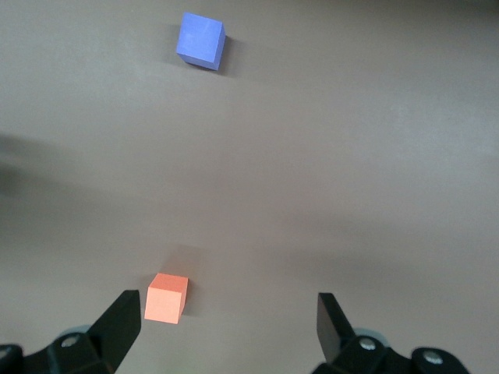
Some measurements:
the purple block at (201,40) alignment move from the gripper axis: Left 6 cm, then up 25 cm.
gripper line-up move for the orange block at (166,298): Left 14 cm, then down 18 cm.
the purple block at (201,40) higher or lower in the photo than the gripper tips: Higher.
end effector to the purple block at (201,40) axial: 32 cm.
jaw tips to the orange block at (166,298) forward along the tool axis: 35 cm.
